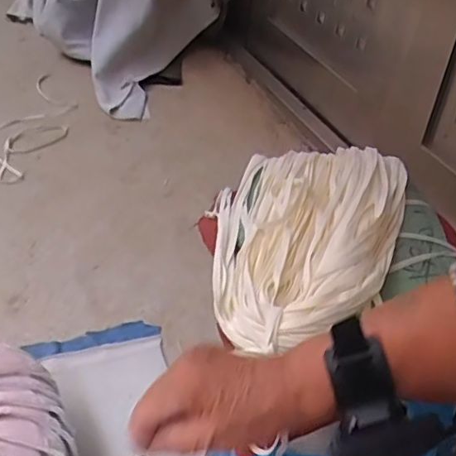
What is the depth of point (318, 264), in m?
0.62
